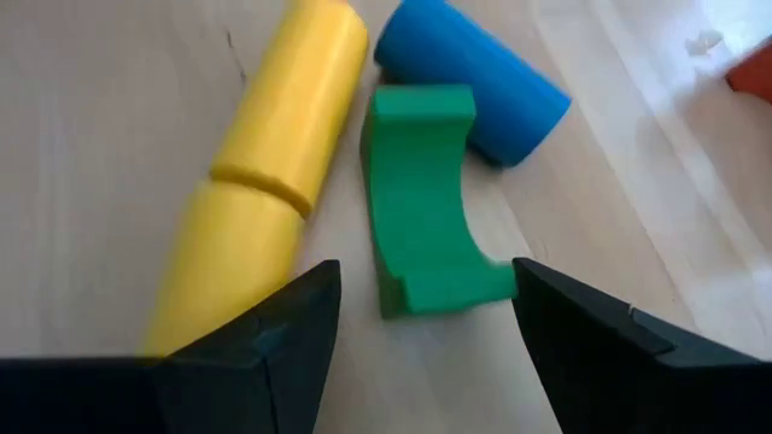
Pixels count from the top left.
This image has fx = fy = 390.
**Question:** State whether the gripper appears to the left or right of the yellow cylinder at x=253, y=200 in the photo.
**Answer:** right

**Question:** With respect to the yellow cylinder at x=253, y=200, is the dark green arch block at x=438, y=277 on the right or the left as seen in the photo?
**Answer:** right

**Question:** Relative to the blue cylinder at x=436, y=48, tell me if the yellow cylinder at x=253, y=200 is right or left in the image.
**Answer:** left

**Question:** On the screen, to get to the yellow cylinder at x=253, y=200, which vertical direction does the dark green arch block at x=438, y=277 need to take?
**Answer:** up

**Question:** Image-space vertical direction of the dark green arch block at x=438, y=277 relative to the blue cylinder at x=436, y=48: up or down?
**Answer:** down

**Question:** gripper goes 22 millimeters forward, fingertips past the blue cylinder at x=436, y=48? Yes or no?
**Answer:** no

